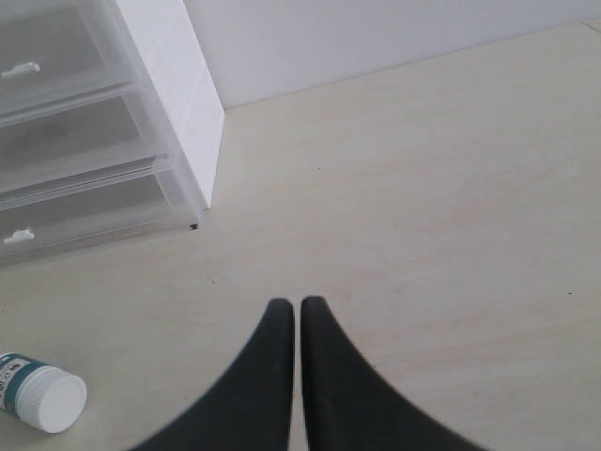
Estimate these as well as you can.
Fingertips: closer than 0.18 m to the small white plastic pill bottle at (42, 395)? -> No.
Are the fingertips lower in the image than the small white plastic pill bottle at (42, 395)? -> No.
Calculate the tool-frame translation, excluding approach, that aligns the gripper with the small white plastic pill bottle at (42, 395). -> Left: 0.161 m; down: 0.144 m.
